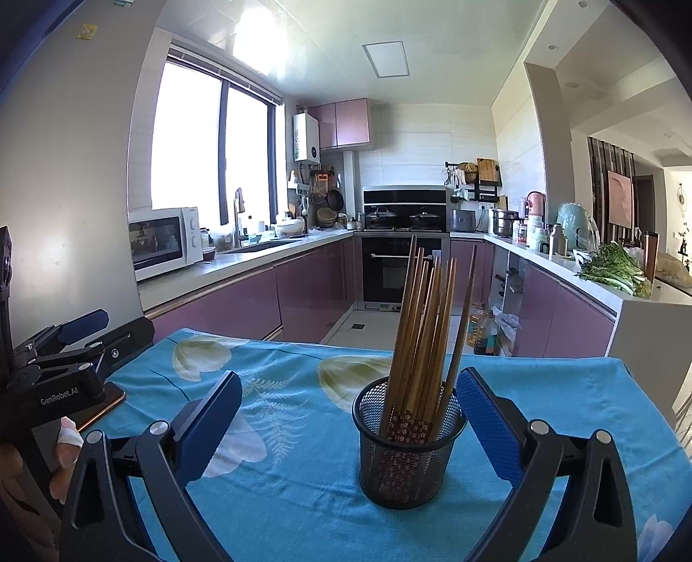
Query: I want to know how far the spot at (x=218, y=263) is from the camera. Use metres. A rough figure will do.
Result: 1.0
Query: Depth of the spot at (x=338, y=344) from the viewer in metres? A rough figure will do.
Result: 2.0
Query: Looking at this photo, what's the depth of the spot at (x=474, y=193) in metres? A rough figure will do.
Result: 2.5
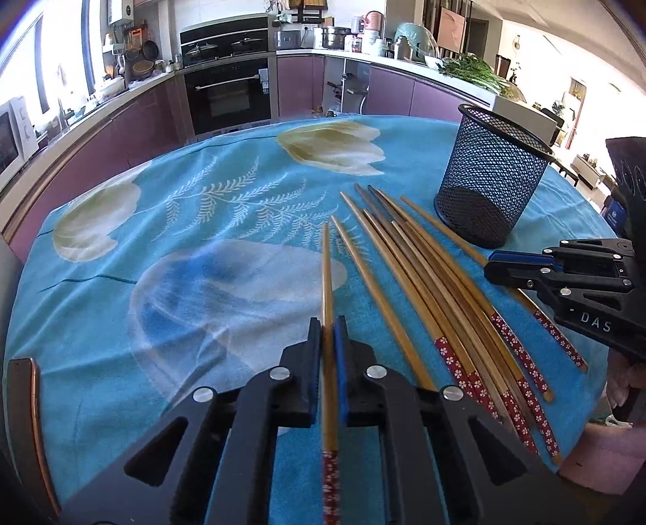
Query: I want to know how far the spot at (x=502, y=85) is from the camera. Use metres. A rough figure will do.
Result: 0.5
Query: Depth of the spot at (x=166, y=74) from the viewer in metres? A rough figure will do.
Result: 1.2
Query: Looking at this photo, what's the depth of the spot at (x=178, y=383) in metres? A rough figure will do.
Result: 0.1
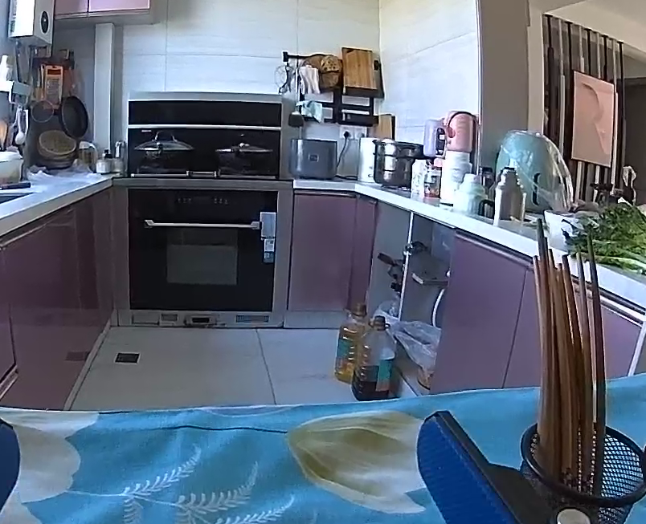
Query: I want to know how far the spot at (x=535, y=65) is from the camera. Use metres. A rough figure will do.
Result: 3.3
Query: Depth of the spot at (x=151, y=389) from the viewer in metres? A rough figure will do.
Result: 1.9
Query: Looking at this photo, what's the depth of the spot at (x=337, y=281) in metres? A rough figure will do.
Result: 2.6
